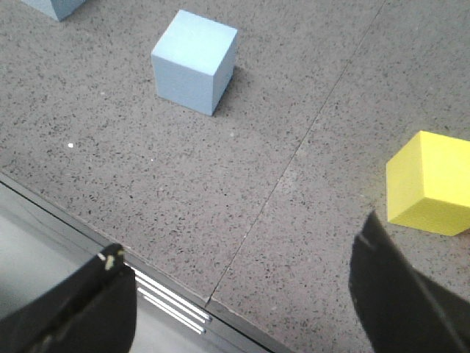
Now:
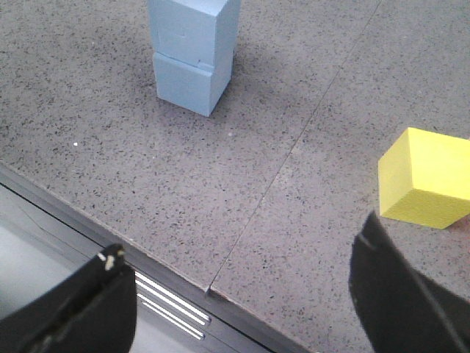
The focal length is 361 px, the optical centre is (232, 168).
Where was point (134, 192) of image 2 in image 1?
[131, 197]
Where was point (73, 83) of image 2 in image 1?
[67, 79]
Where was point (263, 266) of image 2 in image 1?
[265, 276]
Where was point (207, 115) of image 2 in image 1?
[209, 114]
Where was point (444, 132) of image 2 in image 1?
[456, 132]
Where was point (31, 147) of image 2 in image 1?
[23, 149]
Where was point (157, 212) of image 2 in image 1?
[156, 219]
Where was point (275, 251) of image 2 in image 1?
[278, 260]
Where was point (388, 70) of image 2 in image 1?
[399, 65]
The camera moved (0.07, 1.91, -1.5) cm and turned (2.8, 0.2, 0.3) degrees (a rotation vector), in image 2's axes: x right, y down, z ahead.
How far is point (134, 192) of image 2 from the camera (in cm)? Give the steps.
In image 1: (131, 197)
Lens distortion: small
With the camera's turn undone = (131, 197) rotated by (-2.8, -0.2, -0.3) degrees = (129, 215)
Shift in y = 215 - 192 = 23 px
Pixels from centre = 215 - 168 = 47 px
Depth = (focal length * move down - pixels from centre * move ahead) / shift = (361 * 1.91 - 47 * (-1.5)) / 23 = (689.51 - (-70.5)) / 23 = 760.01 / 23 = 33.0 cm
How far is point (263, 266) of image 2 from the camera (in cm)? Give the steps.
In image 1: (265, 276)
Lens distortion: small
With the camera's turn undone = (265, 276) rotated by (-2.8, -0.2, -0.3) degrees = (265, 295)
Shift in y = 295 - 266 = 29 px
Pixels from centre = 295 - 168 = 127 px
Depth = (focal length * move down - pixels from centre * move ahead) / shift = (361 * 1.91 - 127 * (-1.5)) / 29 = (689.51 - (-190.5)) / 29 = 880.01 / 29 = 30.3 cm
